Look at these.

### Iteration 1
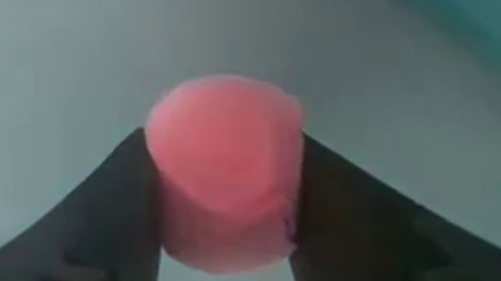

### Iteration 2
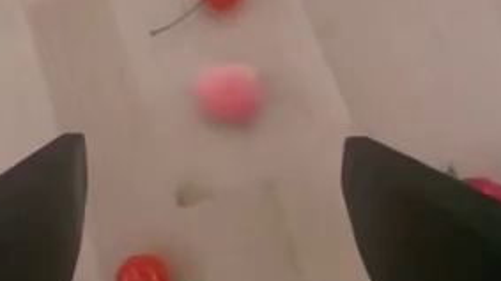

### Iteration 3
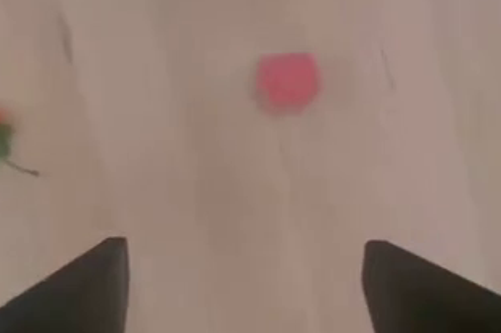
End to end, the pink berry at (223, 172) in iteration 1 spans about 3.2cm.
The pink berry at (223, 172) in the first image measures 2.2cm across.
